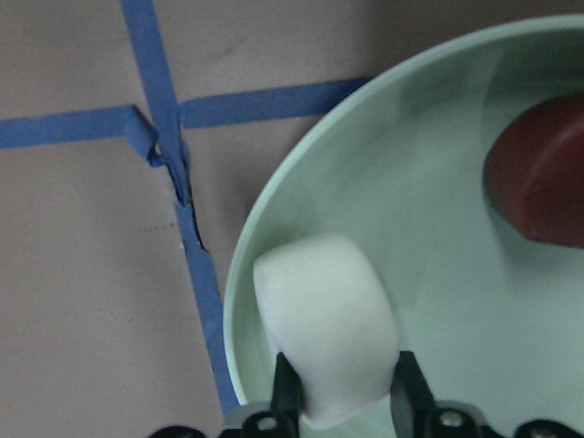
Q: Given the surface at column 244, row 148 and the surface at column 314, row 314, return the one closer to the camera.
A: surface at column 314, row 314
Q: how far away is the surface at column 314, row 314 from the surface at column 362, row 163
(in millimetres) Just the number.
A: 49
Q: I need to know which of the surface at column 18, row 252 and the surface at column 81, row 20 is farther from the camera.
A: surface at column 18, row 252
Q: Of the surface at column 328, row 386 and the surface at column 13, row 244, which has the smaller depth?
A: surface at column 328, row 386
Q: How far apart are the surface at column 328, row 386 and the surface at column 244, row 148 in real space, point to point in millimetres? Just the number.
A: 80
Q: Tell me the distance from the viewpoint to the surface at column 362, row 163. (in millimetres) Just the number.
A: 149
